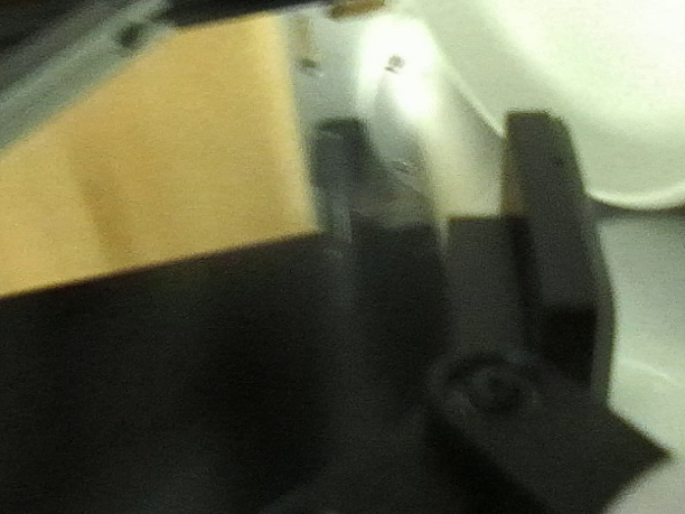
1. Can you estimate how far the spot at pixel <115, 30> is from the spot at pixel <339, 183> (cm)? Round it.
16 centimetres.
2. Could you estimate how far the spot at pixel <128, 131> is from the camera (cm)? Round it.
52 centimetres.
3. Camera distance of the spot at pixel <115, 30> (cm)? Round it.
40 centimetres.
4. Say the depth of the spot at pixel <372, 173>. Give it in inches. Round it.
21 inches.
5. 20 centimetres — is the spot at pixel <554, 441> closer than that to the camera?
Yes.
